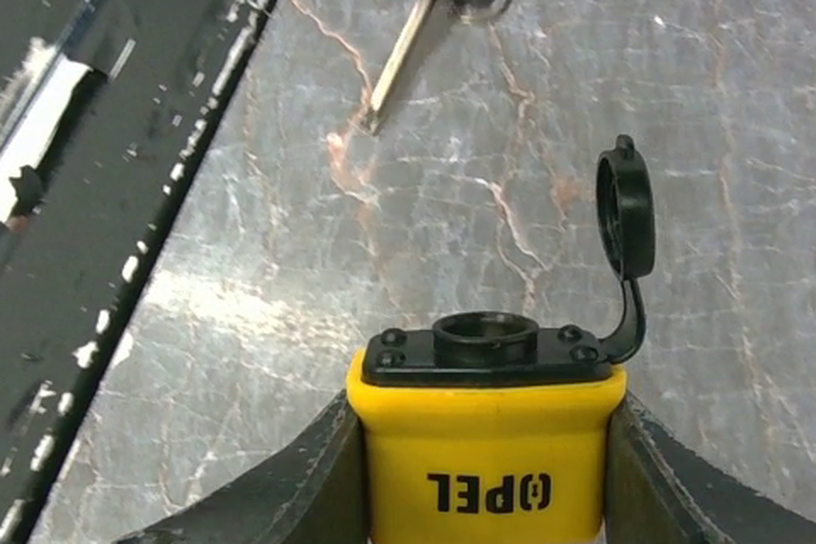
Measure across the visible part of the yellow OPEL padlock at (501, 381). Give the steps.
Real size ≈ 4.5 cm
Endpoints: (362, 350), (616, 407)
Size in the image = √((616 − 362)² + (407 − 350)²) = 260 px
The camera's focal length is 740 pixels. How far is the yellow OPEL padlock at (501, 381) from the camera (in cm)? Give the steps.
Distance = focal length × real size / size in the image = 740 × 4.5 / 260 = 12.8 cm
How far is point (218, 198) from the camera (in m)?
0.271
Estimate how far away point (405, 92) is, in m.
0.300
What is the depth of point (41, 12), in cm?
28.1
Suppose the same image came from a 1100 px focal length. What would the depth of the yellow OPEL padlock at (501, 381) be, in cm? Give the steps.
Distance = focal length × real size / size in the image = 1100 × 4.5 / 260 = 19.0 cm
